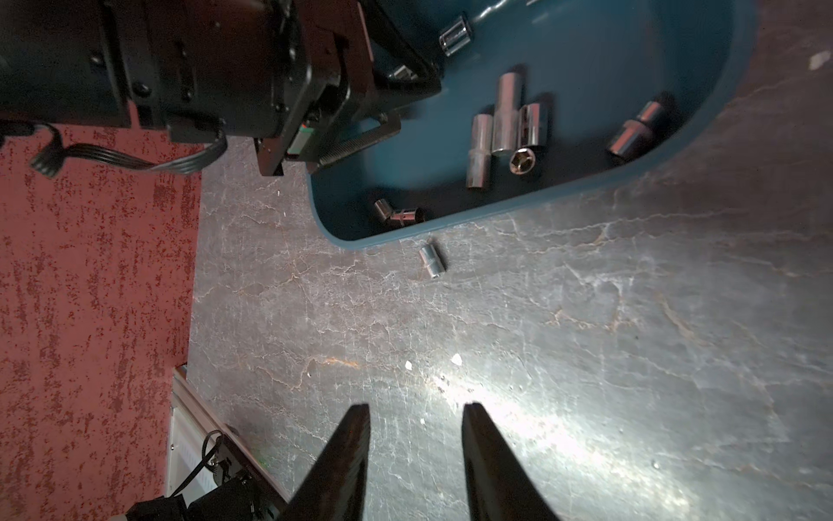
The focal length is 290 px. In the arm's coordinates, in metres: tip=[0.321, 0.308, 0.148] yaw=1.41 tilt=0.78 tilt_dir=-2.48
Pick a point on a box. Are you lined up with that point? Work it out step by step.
Box: pixel (586, 55)
Spot straight below the gripper: (525, 339)
Gap right in the image ≈ 0.039 m
Gap up in the image ≈ 0.170 m
Image right, in the arm's axes = (cos(yaw), sin(yaw)) = (cos(1.41), sin(1.41)) = (0.160, 0.987)
Image up, in the arm's axes = (-sin(yaw), cos(yaw)) = (-0.987, 0.160)
Move = gap right × image right + gap up × image up = 0.039 × (0.160, 0.987) + 0.170 × (-0.987, 0.160) = (-0.162, 0.066) m
Target = tip + move = (0.321, 0.308) + (-0.162, 0.066) = (0.159, 0.374) m
Distance to move = √((-0.162)² + 0.066²) = 0.175 m
Lined up (within 0.02 m)? 0.175 ≥ 0.02, so no
